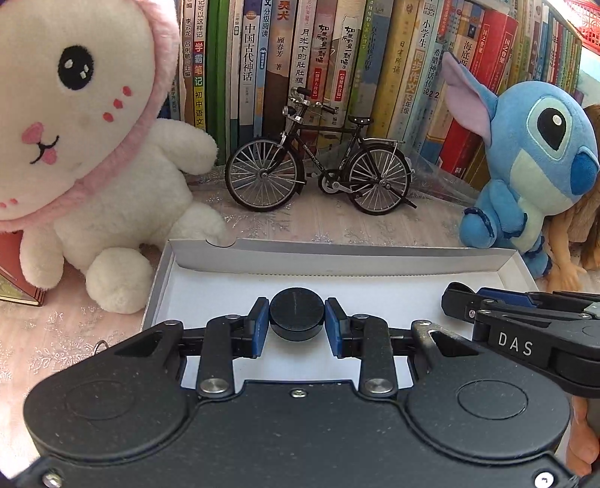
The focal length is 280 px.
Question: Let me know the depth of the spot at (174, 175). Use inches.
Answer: 7.1

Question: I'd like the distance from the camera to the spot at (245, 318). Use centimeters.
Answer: 10.9

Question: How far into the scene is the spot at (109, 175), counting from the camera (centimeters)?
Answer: 12.6

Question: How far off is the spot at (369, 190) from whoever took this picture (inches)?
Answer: 10.4

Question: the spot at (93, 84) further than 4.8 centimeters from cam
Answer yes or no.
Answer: Yes.

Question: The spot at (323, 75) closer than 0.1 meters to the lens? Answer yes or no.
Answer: No.

